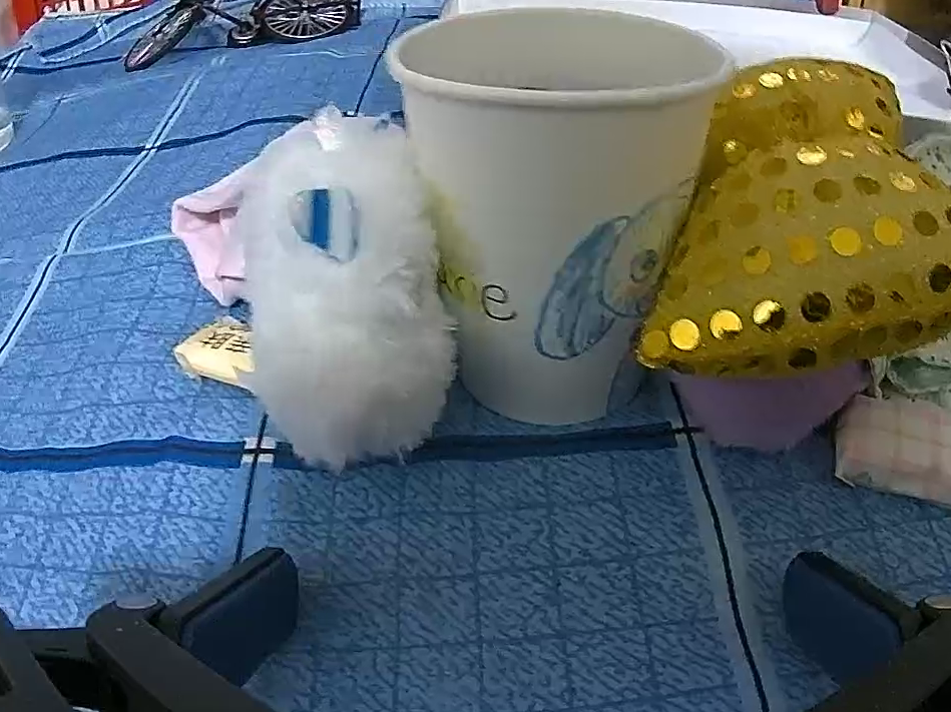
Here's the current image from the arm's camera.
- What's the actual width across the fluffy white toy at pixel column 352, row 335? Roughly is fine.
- 0.04 meters
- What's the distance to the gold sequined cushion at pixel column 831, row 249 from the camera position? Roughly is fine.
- 0.14 meters
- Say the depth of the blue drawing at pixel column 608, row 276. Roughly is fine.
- 0.16 meters
